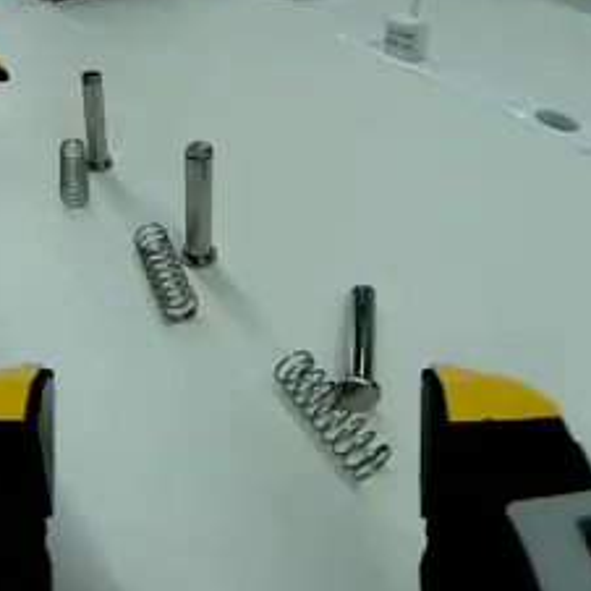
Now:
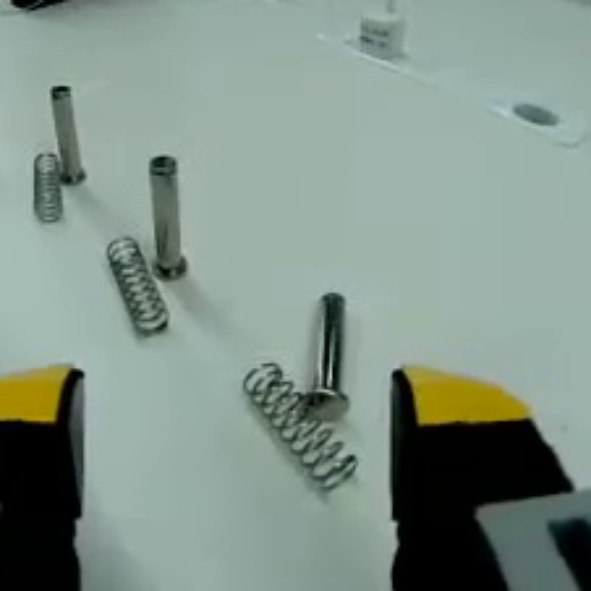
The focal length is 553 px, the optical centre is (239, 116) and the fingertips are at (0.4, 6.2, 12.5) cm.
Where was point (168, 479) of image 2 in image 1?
[196, 467]
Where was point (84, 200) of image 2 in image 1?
[111, 186]
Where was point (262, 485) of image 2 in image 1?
[291, 474]
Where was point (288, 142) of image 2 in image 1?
[314, 138]
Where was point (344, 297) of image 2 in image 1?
[373, 290]
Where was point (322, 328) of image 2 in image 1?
[353, 319]
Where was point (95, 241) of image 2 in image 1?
[122, 227]
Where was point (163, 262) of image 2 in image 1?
[192, 250]
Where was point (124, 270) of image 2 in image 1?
[152, 256]
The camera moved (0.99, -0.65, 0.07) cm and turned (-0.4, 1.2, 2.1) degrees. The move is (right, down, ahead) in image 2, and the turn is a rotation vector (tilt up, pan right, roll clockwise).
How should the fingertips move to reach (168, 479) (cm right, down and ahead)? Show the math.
Match in image 1: (196, 467)
Lens distortion: too large to triangulate
Depth ≈ 15.0 cm
Right of the camera ≈ -2.3 cm
Down from the camera ≈ 11.8 cm
Offset = (right, down, depth) - fingertips = (-2.3, 11.8, 15.0) - (0.4, 6.2, 12.5) = (-2.7, 5.6, 2.5) cm
Would closing now pinch that exact spot? no
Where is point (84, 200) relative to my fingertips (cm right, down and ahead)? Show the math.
Match in image 1: (111, 186)
Lens distortion: too large to triangulate
Depth ≈ 29.7 cm
Right of the camera ≈ -8.6 cm
Down from the camera ≈ 4.6 cm
Offset = (right, down, depth) - fingertips = (-8.6, 4.6, 29.7) - (0.4, 6.2, 12.5) = (-9.0, -1.6, 17.2) cm
Would closing now pinch that exact spot? no
